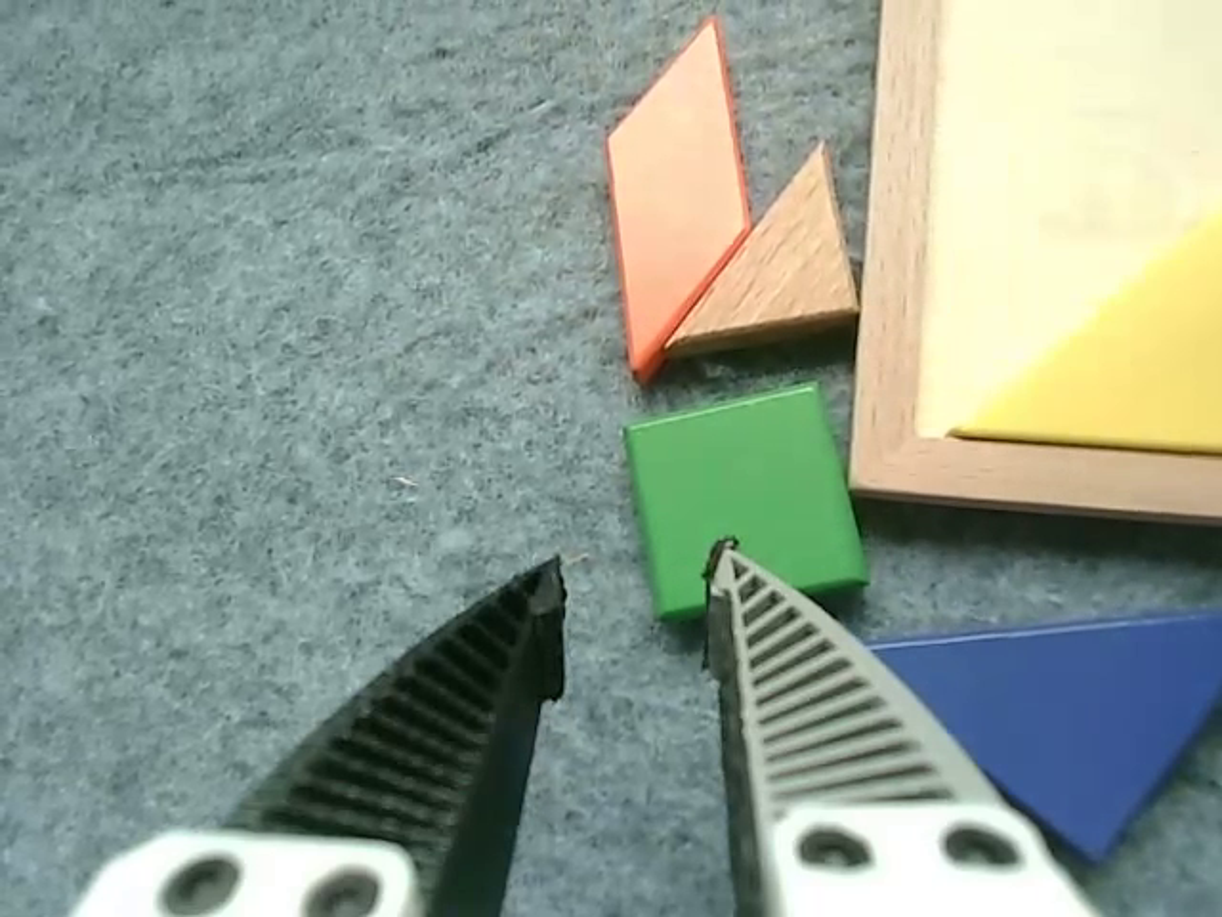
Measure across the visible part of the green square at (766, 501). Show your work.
True size ≈ 3.6 cm
Edges: (639, 531), (847, 482)
Size in the image = √((847 - 639)² + (531 - 482)²) = 214 px
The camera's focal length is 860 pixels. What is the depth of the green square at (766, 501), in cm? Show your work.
Distance = focal length × true size / size in the image = 860 × 3.6 / 214 = 14.5 cm
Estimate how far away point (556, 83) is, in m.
0.18
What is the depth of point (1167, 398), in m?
0.13
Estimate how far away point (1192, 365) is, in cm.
13.4
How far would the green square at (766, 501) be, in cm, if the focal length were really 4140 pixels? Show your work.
Distance = focal length × true size / size in the image = 4140 × 3.6 / 214 = 69.6 cm
